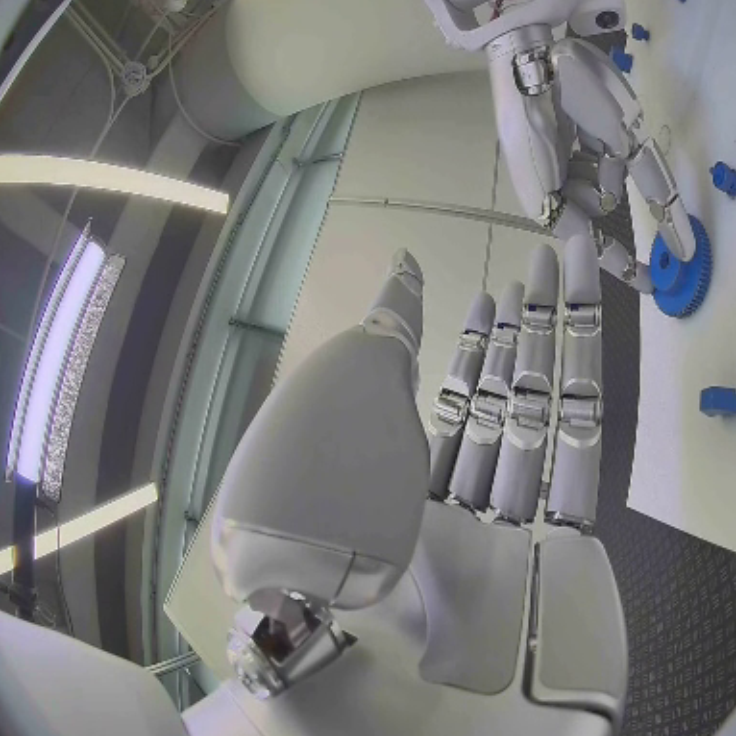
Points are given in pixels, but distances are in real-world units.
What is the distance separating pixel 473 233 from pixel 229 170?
7.262 feet

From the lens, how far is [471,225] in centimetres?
106.6

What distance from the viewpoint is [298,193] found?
2.148 metres

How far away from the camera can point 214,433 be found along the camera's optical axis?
7.268 feet

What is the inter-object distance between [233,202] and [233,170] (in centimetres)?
39.8

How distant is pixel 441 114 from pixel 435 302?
38.38 inches

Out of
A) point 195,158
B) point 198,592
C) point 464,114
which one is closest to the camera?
point 198,592

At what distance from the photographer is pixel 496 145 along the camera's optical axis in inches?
40.39

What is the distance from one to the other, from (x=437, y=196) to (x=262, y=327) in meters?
1.624

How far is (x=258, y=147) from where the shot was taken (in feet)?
6.129

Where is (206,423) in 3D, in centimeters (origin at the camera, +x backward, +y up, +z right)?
(-221.3, -43.2, -153.2)

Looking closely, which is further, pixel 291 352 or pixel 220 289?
pixel 220 289

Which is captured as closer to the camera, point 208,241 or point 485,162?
point 485,162

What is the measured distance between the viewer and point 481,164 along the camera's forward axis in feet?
3.539

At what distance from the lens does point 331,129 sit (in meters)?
2.069

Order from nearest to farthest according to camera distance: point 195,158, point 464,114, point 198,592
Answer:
point 198,592, point 464,114, point 195,158

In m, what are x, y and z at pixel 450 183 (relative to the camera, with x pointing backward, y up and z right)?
(-1.128, 0.742, 0.403)

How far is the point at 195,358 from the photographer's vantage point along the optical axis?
2.010 meters

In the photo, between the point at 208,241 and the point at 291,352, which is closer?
the point at 291,352

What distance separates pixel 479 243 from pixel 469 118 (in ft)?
2.279

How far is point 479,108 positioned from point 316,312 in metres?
1.330

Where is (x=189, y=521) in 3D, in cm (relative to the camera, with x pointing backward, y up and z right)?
(-212.2, -122.7, -179.0)

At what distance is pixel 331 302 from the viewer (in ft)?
4.145
